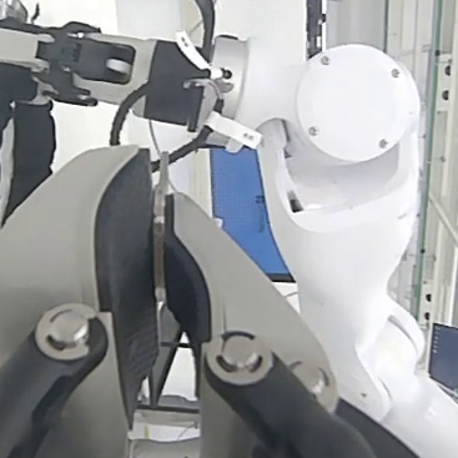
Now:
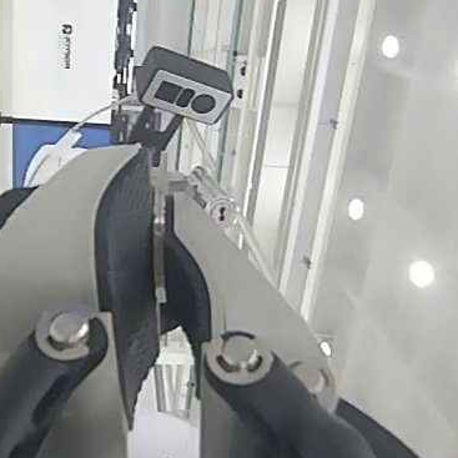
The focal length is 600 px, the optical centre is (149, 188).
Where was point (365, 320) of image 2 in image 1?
out of view
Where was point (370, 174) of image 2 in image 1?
out of view
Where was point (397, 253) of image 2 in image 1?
out of view
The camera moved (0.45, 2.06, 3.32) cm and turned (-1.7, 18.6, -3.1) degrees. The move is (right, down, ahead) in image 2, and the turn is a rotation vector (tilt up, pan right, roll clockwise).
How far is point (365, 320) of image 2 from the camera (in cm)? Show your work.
Match in image 1: out of view, so can't triangulate
Depth by eye ≈ 498.6 cm
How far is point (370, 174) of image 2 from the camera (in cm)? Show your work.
Match in image 1: out of view, so can't triangulate
Depth by eye ≈ 495.5 cm
